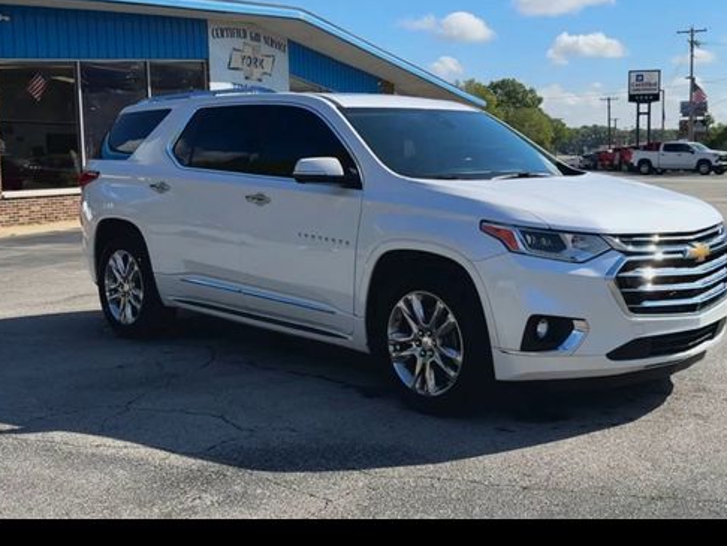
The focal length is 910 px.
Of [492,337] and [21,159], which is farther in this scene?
[21,159]

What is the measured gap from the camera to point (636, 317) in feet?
15.7

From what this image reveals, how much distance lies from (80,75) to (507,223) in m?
16.0

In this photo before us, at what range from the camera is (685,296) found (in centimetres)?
498

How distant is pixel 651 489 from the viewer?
4.16 metres

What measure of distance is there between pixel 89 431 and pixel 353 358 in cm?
215

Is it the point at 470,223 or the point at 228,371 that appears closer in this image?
the point at 470,223

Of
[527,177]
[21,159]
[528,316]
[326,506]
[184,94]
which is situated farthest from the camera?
[21,159]

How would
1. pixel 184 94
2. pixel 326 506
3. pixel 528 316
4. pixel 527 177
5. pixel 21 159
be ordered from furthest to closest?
pixel 21 159 → pixel 184 94 → pixel 527 177 → pixel 528 316 → pixel 326 506

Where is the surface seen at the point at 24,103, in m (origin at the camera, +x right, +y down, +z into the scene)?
(-6.73, -3.37, 18.29)

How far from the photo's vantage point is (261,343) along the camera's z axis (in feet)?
24.0

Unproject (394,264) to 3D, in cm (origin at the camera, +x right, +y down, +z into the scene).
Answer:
(18, -5, 542)

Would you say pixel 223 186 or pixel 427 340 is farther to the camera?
pixel 223 186

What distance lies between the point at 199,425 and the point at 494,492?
188 cm

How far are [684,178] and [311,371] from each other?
42.8 meters

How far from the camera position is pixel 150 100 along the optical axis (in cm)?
777

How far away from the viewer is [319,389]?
233 inches

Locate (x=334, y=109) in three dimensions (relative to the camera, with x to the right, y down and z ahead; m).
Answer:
(-0.20, -1.10, 6.10)

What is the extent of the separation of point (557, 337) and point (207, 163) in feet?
10.7

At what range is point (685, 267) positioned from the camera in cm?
497

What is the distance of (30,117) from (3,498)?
15.8 m

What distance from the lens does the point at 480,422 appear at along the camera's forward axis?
5.16m

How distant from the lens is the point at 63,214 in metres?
19.1
